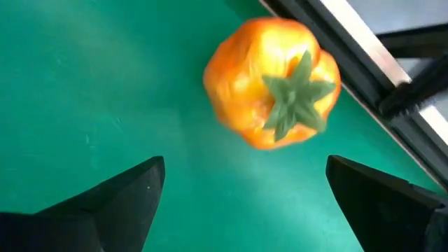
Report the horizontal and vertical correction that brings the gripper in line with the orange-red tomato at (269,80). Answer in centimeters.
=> I'd say 1.0 cm to the right and 3.7 cm up.
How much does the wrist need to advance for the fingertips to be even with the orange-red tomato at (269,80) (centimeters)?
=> That'd be 2.2 cm.
